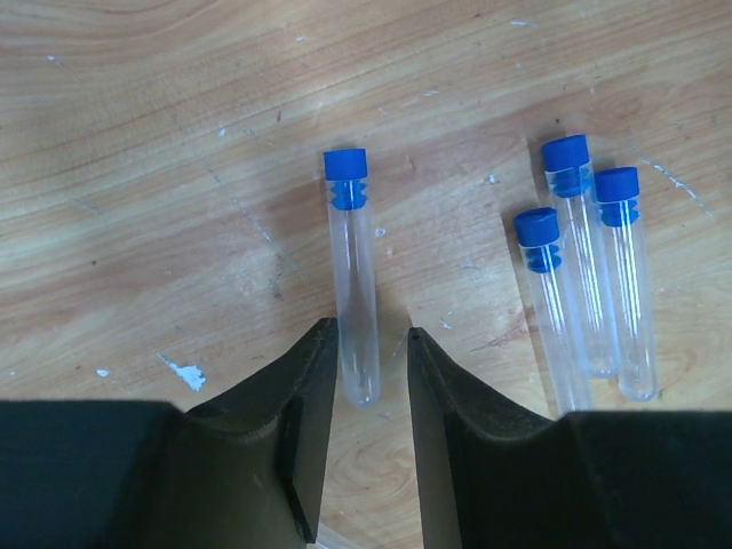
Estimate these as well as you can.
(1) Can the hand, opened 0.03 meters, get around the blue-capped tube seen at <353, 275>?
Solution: Yes.
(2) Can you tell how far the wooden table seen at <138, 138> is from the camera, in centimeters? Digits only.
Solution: 13.1
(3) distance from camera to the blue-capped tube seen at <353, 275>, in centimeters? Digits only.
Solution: 14.7
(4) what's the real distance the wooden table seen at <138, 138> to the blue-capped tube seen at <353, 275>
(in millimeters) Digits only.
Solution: 77
